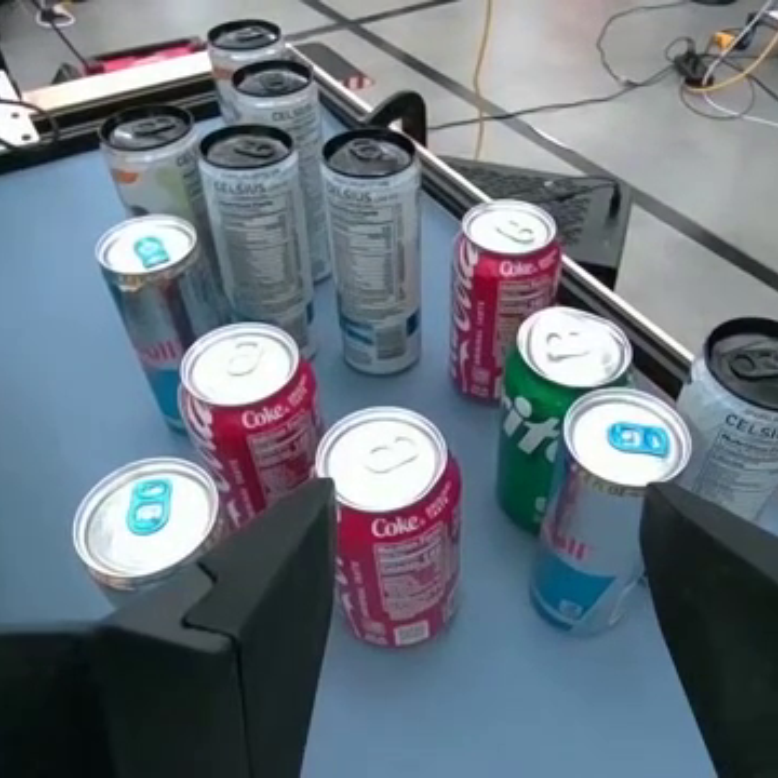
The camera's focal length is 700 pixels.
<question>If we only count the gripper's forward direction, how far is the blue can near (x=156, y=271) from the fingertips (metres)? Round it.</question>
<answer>~0.26 metres</answer>
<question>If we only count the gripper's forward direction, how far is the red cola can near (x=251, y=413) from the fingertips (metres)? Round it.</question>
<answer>~0.19 metres</answer>
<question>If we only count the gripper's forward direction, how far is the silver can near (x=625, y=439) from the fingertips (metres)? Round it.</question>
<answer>~0.16 metres</answer>
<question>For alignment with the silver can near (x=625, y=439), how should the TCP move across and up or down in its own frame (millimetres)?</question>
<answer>Right 62 millimetres and down 62 millimetres</answer>
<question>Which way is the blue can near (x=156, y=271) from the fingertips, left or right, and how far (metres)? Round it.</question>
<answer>Left 0.16 metres</answer>
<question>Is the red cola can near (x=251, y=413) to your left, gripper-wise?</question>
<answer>Yes</answer>
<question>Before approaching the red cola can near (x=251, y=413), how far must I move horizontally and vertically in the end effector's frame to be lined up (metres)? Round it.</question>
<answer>Left 0.10 metres and down 0.06 metres</answer>
